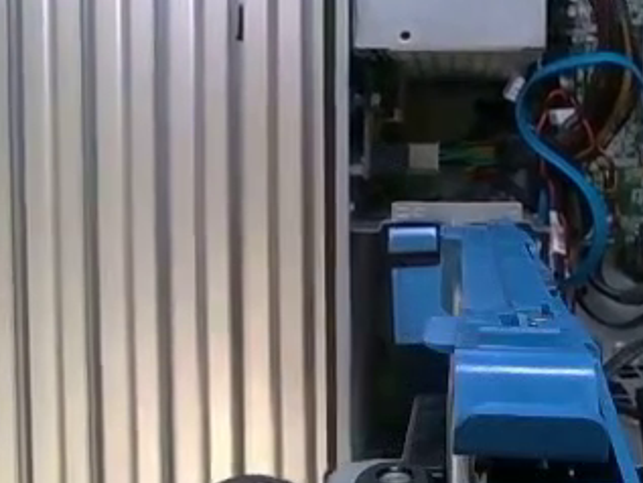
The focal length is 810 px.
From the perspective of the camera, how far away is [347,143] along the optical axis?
0.848ft

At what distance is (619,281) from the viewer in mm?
398

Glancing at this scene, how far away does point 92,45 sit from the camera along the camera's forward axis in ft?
1.451

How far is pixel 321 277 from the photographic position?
1.434 feet

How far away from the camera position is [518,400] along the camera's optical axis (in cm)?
10.3

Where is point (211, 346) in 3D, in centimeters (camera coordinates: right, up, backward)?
(-5.7, -5.5, -44.8)

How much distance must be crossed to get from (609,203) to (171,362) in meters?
0.246

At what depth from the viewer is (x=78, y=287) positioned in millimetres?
452

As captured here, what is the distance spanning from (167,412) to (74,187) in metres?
0.130

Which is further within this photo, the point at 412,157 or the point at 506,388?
the point at 412,157

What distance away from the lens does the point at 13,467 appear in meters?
0.467

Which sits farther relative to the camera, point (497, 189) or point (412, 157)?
point (497, 189)

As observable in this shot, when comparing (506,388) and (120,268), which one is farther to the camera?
(120,268)

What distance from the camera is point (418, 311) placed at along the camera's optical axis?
0.273 metres

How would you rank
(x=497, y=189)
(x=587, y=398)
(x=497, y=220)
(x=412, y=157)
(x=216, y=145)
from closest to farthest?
(x=587, y=398) < (x=497, y=220) < (x=412, y=157) < (x=497, y=189) < (x=216, y=145)

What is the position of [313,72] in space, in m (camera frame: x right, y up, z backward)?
(-0.004, 0.090, -0.427)

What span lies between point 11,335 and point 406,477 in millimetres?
388

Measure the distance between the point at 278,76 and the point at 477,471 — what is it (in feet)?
1.139

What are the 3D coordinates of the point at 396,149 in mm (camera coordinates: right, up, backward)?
(27, 33, -289)

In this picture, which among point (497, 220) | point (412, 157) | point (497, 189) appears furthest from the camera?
point (497, 189)

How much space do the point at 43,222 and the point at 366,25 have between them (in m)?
0.260

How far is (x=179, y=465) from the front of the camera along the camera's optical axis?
1.498 ft

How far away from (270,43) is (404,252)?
0.648ft
